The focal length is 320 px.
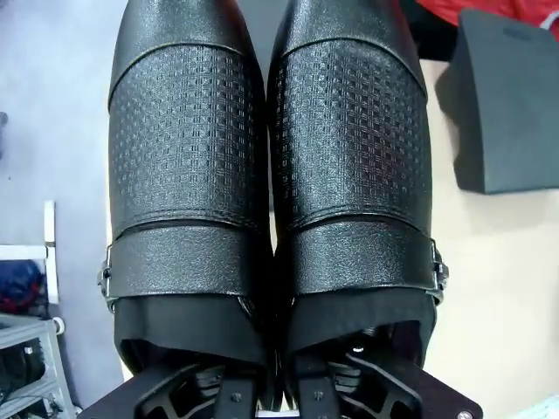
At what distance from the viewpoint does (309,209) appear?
0.116 metres

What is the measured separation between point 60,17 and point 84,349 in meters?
2.104

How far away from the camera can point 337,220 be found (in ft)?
0.365

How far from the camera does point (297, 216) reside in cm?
11.9

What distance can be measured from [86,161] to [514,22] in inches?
67.01

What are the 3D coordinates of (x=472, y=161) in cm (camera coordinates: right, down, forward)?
(25.1, -6.9, 35.5)

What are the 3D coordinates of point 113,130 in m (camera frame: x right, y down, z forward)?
(-0.070, -0.035, 0.118)

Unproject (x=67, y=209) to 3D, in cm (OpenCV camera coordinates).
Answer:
(-107.7, -2.7, 136.8)

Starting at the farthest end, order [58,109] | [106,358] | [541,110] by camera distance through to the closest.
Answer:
[58,109] > [106,358] > [541,110]

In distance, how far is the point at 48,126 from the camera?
4.617 ft

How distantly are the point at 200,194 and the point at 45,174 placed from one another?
1.793 m

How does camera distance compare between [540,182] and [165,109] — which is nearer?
[165,109]

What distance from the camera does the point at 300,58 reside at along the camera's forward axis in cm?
11.8

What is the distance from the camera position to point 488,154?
32.8cm

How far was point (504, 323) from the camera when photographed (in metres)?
0.374

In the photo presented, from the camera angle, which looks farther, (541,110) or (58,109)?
(58,109)

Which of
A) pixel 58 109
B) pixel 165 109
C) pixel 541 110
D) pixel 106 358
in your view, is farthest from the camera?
pixel 58 109

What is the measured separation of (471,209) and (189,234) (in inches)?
16.48

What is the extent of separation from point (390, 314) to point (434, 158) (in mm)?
367

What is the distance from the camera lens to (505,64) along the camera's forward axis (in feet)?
1.015

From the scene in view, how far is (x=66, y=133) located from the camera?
140.1cm

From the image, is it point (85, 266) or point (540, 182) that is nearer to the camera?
point (540, 182)

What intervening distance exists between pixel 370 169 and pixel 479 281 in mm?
385
